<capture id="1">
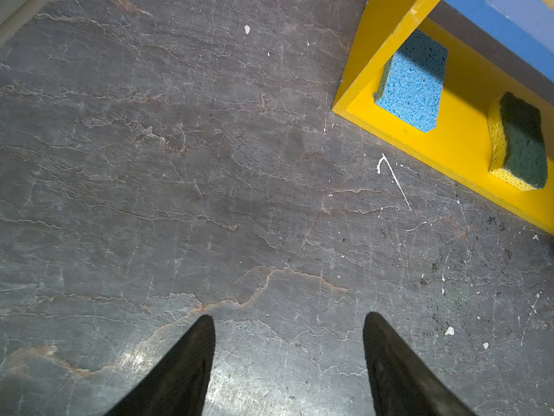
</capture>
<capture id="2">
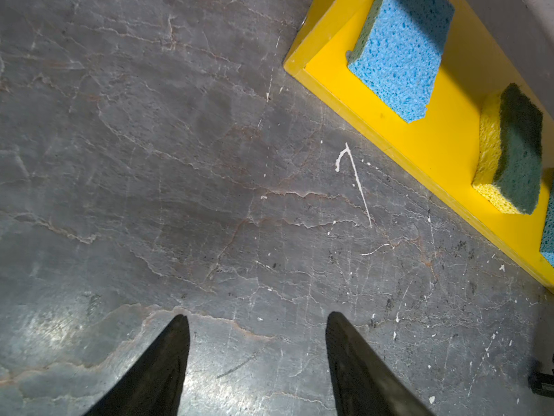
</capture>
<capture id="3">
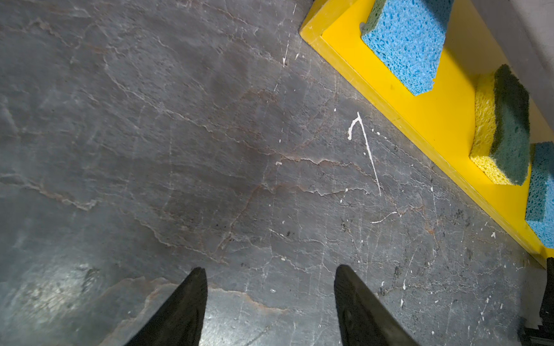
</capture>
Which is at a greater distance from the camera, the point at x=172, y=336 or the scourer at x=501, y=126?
scourer at x=501, y=126
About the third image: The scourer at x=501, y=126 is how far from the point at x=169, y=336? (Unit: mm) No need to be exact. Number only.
319
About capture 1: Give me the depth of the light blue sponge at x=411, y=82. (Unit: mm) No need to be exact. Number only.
260
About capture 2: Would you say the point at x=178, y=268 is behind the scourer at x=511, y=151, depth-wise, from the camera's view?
Nope.
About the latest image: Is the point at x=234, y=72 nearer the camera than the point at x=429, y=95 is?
Yep.
